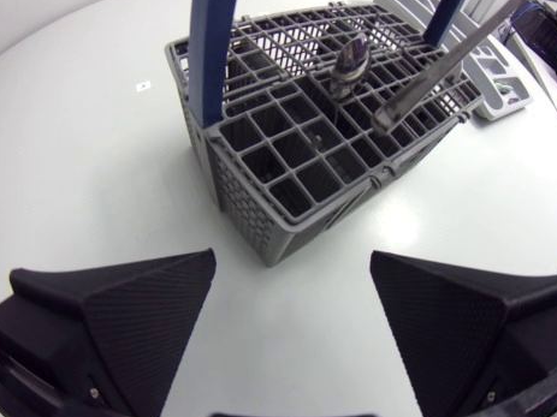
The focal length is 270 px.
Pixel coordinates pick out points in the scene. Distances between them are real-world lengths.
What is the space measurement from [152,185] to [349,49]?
202mm

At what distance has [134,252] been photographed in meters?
0.210

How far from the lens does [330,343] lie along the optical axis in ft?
0.666

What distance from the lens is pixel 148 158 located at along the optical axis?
24.4cm

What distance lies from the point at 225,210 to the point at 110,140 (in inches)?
6.25

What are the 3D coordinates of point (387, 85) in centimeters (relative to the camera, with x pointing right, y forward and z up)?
(6.9, 15.0, 7.7)

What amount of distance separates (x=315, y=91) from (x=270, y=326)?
0.570ft

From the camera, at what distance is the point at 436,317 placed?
0.205 feet

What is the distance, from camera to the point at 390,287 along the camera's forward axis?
92mm

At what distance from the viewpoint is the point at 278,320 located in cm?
20.6

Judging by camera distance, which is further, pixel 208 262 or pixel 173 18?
pixel 173 18

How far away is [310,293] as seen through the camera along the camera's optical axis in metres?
0.217

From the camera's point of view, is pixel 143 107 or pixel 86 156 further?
pixel 143 107

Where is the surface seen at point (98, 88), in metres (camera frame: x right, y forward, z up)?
(-0.236, 0.270, 0.149)

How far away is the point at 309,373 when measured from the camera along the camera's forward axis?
7.54 inches

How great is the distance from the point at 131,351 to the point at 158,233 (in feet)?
0.601

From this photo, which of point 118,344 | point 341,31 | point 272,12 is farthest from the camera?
point 272,12
